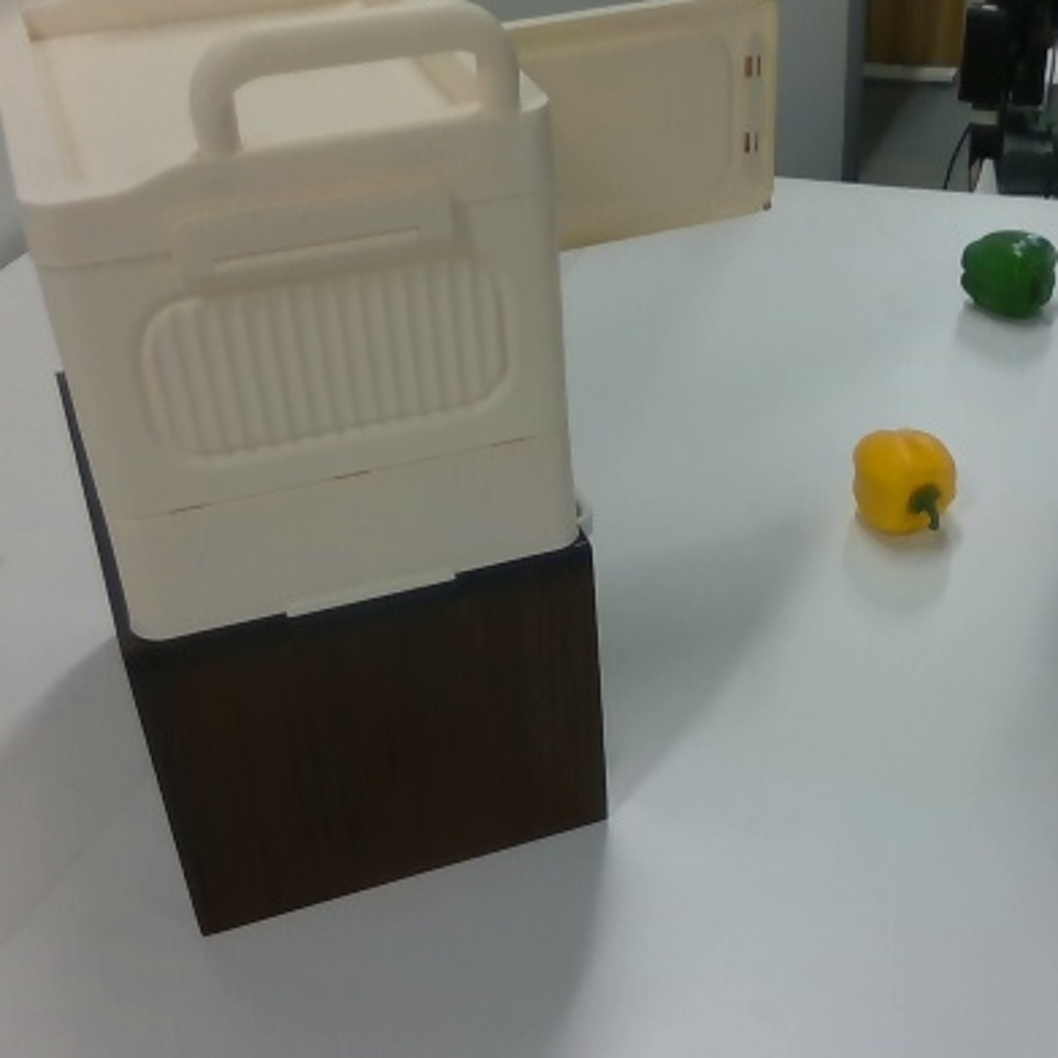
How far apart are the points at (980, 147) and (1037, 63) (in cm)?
10.2
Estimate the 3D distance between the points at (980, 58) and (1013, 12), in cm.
3.8
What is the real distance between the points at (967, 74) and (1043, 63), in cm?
12.2
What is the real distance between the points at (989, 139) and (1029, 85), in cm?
10.0
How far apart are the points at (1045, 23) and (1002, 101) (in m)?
0.082
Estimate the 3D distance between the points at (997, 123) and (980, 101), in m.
0.034
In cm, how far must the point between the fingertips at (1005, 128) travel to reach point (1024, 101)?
4.4
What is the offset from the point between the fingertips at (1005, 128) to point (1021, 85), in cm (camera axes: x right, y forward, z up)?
1.6, 2.2, 3.7
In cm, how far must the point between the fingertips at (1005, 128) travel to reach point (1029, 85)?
4.6
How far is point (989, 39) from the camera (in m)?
1.037
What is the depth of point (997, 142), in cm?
109.7
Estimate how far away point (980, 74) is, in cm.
108.0
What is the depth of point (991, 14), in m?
1.031
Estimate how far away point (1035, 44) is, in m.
1.143
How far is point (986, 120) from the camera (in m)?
1.086
